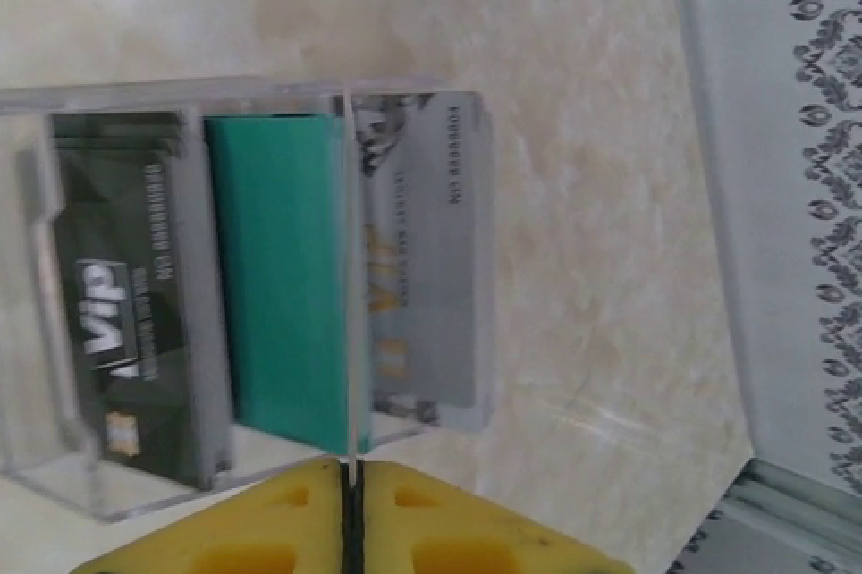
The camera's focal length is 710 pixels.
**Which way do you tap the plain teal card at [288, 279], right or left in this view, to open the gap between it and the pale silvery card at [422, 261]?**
left

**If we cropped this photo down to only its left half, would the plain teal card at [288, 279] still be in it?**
yes

